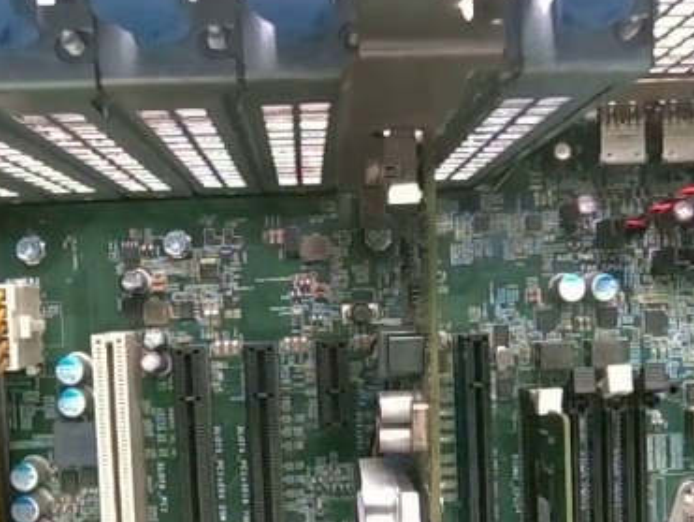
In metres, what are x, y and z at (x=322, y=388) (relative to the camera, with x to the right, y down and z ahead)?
(-0.007, 0.037, 0.213)

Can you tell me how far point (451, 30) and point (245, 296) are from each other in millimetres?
126

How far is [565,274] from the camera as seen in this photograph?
0.717 ft

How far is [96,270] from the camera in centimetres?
21.6

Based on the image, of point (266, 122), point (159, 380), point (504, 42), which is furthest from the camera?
point (159, 380)

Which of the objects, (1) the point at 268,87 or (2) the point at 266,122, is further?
(2) the point at 266,122

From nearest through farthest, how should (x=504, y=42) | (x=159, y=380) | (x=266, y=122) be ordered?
(x=504, y=42) → (x=266, y=122) → (x=159, y=380)

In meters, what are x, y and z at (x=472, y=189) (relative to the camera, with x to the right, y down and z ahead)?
(0.038, -0.021, 0.224)

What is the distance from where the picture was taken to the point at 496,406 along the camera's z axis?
21.9 cm

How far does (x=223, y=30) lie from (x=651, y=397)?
0.159 m

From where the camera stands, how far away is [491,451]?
21.6cm

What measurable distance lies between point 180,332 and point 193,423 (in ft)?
0.089

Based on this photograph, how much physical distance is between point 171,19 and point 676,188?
174mm

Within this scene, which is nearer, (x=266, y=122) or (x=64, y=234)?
(x=266, y=122)

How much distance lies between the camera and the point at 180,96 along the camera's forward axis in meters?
0.119

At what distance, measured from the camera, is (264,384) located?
215mm

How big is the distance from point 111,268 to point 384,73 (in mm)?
131

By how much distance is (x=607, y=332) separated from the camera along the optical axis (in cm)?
22.2

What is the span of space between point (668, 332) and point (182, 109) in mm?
166

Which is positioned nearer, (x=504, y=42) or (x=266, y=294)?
(x=504, y=42)

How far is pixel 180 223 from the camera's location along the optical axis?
219 millimetres

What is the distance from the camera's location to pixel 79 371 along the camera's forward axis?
0.206 meters

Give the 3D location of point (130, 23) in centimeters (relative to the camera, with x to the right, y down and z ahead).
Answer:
(-2.9, -3.2, 10.3)
